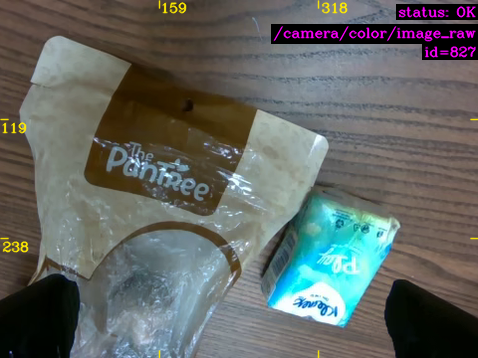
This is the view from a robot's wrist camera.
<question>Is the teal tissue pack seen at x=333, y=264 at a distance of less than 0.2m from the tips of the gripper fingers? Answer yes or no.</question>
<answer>Yes</answer>
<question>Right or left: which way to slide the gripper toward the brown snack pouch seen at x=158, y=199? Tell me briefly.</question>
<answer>The brown snack pouch seen at x=158, y=199? left.</answer>
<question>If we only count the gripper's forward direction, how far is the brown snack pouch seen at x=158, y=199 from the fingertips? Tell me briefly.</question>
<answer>Approx. 0.078m.</answer>
